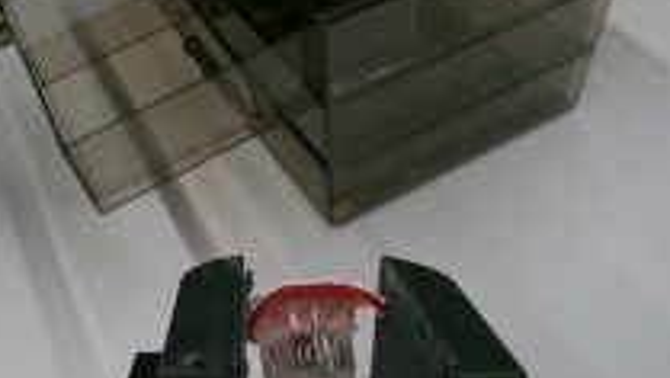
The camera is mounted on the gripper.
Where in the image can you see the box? (318, 24)
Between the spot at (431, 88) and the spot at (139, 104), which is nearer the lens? The spot at (431, 88).
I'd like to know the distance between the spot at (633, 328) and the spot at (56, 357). 22.2 cm.
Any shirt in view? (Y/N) N.
